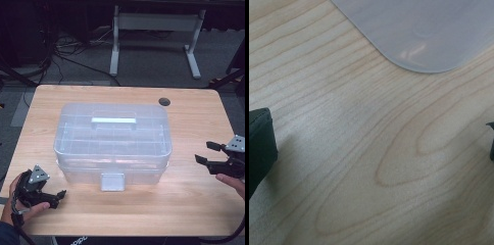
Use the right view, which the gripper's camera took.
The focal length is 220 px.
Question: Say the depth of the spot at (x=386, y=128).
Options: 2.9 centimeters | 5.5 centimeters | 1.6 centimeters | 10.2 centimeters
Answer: 10.2 centimeters

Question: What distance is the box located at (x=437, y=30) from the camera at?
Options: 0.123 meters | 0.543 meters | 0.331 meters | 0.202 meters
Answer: 0.123 meters

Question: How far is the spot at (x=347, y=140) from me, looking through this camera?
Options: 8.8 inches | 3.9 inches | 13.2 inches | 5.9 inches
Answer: 3.9 inches

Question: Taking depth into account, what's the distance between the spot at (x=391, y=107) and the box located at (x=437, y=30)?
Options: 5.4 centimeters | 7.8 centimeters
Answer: 5.4 centimeters

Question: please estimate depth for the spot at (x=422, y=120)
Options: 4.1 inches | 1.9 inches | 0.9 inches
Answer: 4.1 inches

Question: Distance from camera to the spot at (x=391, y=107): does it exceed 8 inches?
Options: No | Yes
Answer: No

